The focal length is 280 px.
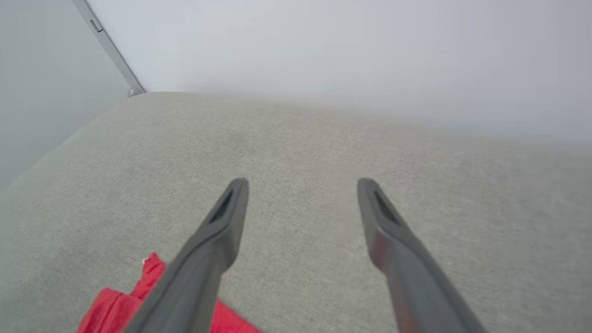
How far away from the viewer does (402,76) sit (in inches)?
20.07

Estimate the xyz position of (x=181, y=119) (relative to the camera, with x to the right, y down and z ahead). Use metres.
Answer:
(-0.209, -0.085, 0.509)

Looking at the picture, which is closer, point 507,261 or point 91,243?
point 507,261

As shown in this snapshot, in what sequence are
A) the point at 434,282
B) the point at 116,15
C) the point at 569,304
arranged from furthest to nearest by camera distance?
the point at 116,15, the point at 569,304, the point at 434,282

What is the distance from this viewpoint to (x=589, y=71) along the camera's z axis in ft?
1.224

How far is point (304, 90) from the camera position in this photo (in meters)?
0.640

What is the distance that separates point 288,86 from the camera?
2.149 feet

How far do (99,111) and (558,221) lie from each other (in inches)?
43.15

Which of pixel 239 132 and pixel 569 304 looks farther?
pixel 239 132

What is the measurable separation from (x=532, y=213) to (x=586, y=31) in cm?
29.0

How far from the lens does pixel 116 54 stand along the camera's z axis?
2.872 ft

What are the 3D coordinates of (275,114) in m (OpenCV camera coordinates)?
(-0.034, -0.088, 0.470)

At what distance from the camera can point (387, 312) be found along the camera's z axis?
21.8 centimetres

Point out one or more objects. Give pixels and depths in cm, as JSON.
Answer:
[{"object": "shirt", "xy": [99, 329], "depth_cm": 22.0}]

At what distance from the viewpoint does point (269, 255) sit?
0.897 feet

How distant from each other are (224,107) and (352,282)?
0.398m

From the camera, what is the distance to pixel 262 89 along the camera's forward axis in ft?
2.305

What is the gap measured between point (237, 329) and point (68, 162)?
461 millimetres
